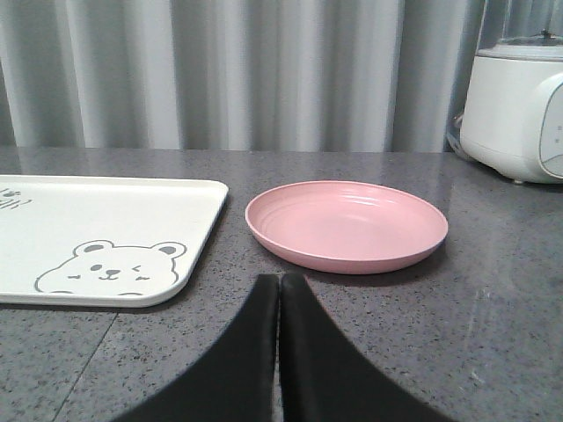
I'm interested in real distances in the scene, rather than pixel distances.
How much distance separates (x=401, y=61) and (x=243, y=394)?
76.2cm

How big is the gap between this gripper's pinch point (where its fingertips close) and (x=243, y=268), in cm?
26.8

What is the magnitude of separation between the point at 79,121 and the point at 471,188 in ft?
2.165

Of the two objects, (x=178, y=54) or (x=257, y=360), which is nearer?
(x=257, y=360)

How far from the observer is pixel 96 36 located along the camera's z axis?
28.50 inches

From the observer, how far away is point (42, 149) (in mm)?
763

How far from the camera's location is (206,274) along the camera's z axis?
375 millimetres

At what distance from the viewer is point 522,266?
0.395 metres

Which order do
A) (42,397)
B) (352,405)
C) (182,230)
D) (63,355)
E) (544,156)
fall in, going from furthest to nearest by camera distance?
1. (544,156)
2. (182,230)
3. (63,355)
4. (42,397)
5. (352,405)

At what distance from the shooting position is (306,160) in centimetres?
71.6

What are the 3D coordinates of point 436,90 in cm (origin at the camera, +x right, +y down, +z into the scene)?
(26.9, -18.8, 76.3)

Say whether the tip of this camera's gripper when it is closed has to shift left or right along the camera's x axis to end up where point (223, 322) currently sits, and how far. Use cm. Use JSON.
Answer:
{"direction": "left", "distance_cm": 4.2}

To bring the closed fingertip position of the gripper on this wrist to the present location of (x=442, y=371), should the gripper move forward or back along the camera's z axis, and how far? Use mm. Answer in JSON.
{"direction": "forward", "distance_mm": 153}

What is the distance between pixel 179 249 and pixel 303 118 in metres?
0.414

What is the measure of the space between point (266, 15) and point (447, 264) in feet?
1.677

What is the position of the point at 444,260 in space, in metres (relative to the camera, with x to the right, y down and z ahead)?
(0.150, 0.058, 0.403)

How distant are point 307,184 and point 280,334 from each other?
419 mm

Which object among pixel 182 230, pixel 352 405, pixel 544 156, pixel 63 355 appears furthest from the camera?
pixel 544 156

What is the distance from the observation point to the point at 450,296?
349mm

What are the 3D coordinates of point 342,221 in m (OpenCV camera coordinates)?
(0.065, 0.025, 0.465)

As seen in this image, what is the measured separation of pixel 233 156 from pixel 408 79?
33.4 centimetres

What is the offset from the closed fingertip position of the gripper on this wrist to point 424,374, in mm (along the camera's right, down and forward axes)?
(87, 79, 150)

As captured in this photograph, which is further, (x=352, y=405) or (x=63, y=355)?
(x=63, y=355)

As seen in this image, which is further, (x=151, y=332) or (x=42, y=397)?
(x=151, y=332)

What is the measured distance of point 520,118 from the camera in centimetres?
56.0

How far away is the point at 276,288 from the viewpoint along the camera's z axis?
4.15 inches

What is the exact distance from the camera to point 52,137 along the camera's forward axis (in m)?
0.799
